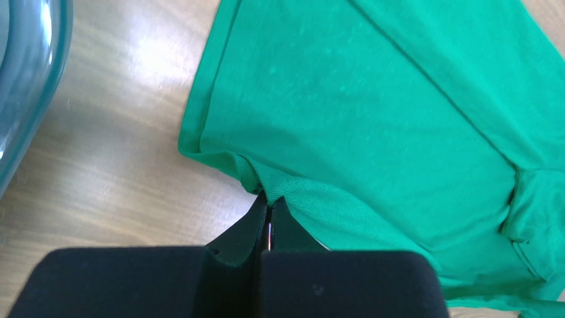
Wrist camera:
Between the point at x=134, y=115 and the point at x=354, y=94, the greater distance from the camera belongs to the point at x=354, y=94.
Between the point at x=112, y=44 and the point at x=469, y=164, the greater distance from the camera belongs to the point at x=469, y=164.
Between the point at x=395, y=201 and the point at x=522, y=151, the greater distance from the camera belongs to the point at x=522, y=151.
